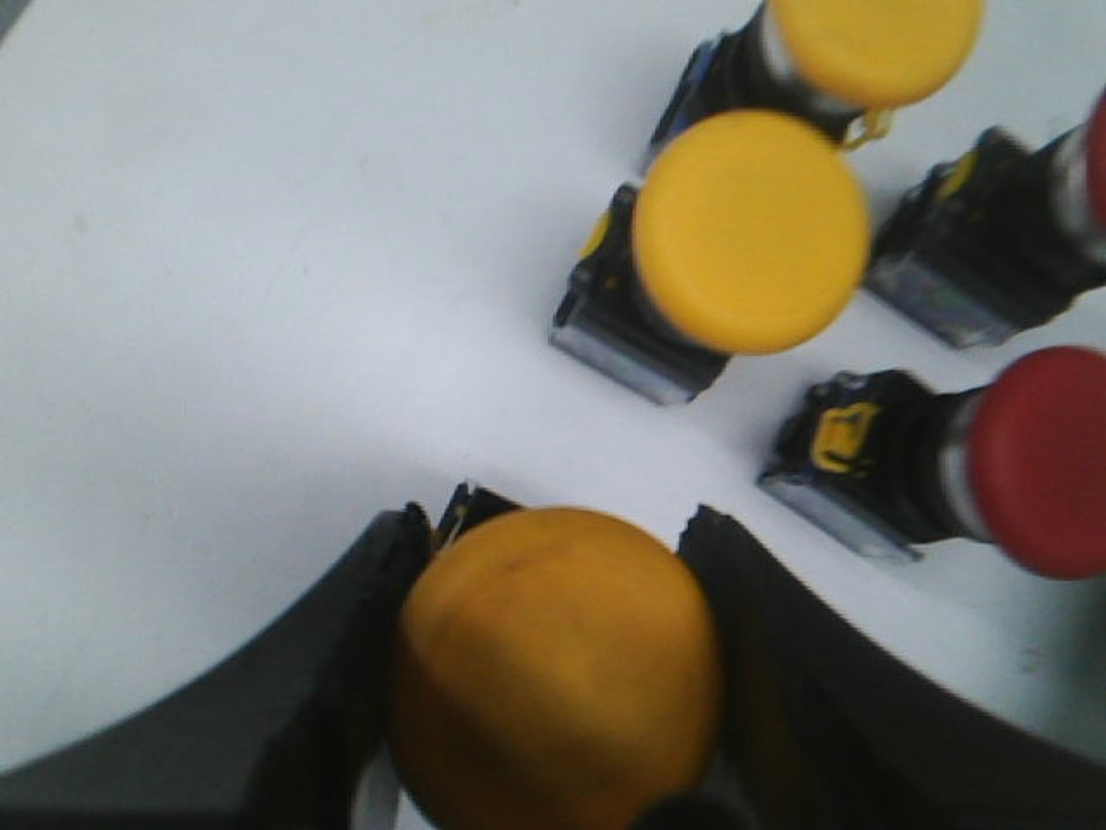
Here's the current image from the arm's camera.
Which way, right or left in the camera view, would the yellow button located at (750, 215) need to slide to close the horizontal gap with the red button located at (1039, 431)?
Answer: right
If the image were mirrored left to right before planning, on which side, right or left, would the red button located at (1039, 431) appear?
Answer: left
